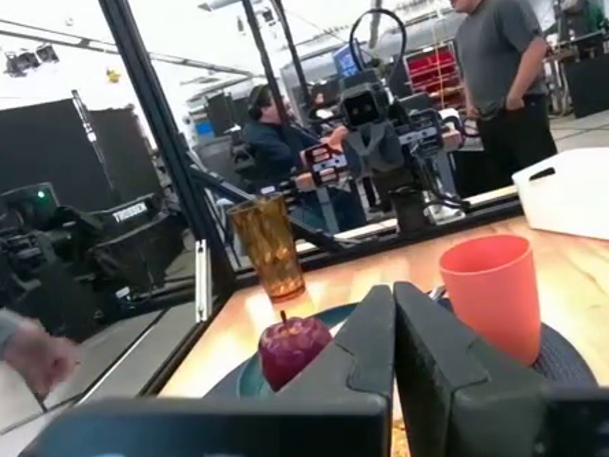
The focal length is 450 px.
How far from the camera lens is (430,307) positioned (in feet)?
0.286

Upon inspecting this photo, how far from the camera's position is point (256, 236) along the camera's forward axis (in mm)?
684

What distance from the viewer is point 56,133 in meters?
3.416

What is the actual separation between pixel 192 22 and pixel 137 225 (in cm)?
434.7

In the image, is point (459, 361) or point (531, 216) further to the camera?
point (531, 216)

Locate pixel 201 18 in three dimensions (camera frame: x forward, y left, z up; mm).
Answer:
(4710, 1049, 2170)

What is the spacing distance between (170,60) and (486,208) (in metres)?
4.623

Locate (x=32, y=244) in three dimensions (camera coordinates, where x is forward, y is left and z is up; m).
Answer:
(0.726, 0.421, -0.025)

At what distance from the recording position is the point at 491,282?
1.071 ft

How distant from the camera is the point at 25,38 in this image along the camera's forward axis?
13.347ft

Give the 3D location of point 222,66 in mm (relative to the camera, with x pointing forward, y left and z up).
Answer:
(4857, 865, 1731)

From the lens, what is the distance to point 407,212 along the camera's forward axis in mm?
748

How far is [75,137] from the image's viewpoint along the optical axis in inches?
139.74

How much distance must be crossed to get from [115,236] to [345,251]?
46.9cm

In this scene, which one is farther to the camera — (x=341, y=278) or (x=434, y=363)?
(x=341, y=278)

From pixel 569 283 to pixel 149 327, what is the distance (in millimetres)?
662

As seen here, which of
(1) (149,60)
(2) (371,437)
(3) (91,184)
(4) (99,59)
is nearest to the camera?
(2) (371,437)

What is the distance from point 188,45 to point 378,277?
4.690 m

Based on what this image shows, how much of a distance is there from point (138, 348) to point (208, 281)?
15.2cm

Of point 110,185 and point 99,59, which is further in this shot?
point 99,59

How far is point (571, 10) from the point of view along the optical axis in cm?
519.8

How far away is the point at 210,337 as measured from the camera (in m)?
0.675

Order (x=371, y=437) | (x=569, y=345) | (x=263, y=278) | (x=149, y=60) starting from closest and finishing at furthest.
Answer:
(x=371, y=437)
(x=569, y=345)
(x=263, y=278)
(x=149, y=60)
